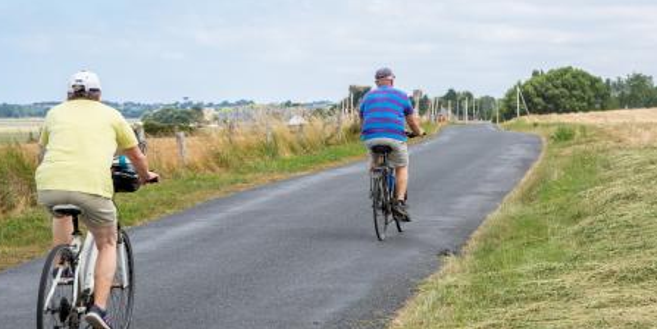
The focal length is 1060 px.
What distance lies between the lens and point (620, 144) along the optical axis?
28921mm

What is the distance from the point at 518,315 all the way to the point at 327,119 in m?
29.8

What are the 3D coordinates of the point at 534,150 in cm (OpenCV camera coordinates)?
(634, -43, 3273)

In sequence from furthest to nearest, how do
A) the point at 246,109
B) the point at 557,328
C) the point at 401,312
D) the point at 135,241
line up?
the point at 246,109 → the point at 135,241 → the point at 401,312 → the point at 557,328

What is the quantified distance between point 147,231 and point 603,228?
6.30 m

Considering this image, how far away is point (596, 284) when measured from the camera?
8773 millimetres

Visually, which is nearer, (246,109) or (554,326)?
(554,326)

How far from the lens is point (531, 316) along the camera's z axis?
25.5 feet

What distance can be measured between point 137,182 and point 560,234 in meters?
6.17

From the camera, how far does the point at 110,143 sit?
23.8 ft

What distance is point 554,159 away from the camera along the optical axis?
26.8 m

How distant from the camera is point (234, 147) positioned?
2828cm

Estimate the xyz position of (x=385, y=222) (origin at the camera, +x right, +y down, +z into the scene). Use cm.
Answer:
(74, 75, 1372)

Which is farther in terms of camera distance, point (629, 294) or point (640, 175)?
point (640, 175)

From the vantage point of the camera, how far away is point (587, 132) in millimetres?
37767

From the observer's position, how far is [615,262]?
378 inches

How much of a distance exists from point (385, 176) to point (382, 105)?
97cm

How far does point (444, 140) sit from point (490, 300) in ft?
109

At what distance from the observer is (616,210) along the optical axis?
13369mm

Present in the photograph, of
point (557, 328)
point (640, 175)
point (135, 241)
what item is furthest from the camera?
point (640, 175)

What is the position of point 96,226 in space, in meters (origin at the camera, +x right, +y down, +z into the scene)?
(-1.60, 0.43, 7.34)

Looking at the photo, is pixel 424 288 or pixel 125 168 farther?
pixel 424 288

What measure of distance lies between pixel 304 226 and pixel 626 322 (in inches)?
314
